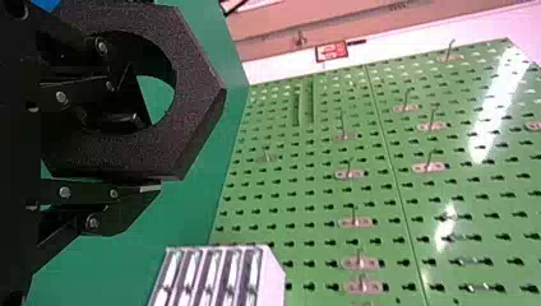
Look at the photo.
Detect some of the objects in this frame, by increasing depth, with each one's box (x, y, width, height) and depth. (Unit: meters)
- metal pegboard hook: [345, 273, 39, 23]; 0.565 m
- green pegboard: [211, 40, 330, 266]; 0.702 m
- metal pegboard hook: [412, 149, 35, 24]; 0.714 m
- metal pegboard hook: [334, 157, 32, 23]; 0.763 m
- metal pegboard hook: [417, 106, 30, 25]; 0.801 m
- metal pegboard hook: [334, 111, 22, 29]; 0.864 m
- metal pegboard hook: [393, 87, 27, 25]; 0.888 m

